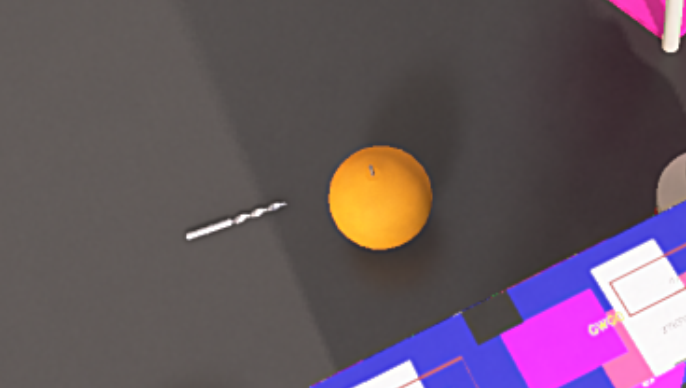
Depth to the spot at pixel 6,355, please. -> The camera is 82.5 centimetres from the spot at pixel 6,355.
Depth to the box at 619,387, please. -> The camera is 42.5 centimetres from the box at 619,387.
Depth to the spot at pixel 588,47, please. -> The camera is 85.6 centimetres from the spot at pixel 588,47.
